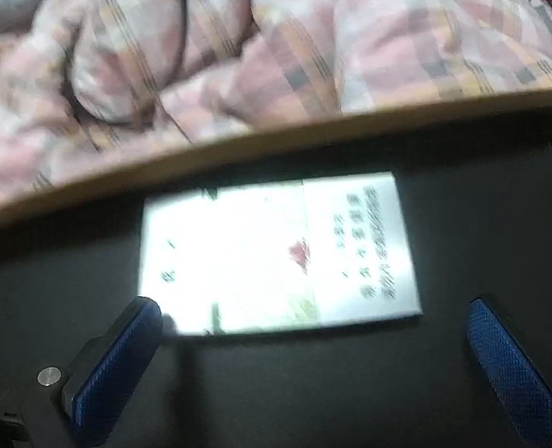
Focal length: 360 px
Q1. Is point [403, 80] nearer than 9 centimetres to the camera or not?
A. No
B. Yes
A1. A

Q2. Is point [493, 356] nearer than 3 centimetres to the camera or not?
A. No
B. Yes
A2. A

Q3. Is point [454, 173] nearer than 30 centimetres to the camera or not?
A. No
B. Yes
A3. B

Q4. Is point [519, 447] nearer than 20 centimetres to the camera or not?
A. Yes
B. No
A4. A

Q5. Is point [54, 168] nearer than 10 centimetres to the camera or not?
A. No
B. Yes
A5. A

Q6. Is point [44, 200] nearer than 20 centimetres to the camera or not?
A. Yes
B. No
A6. A

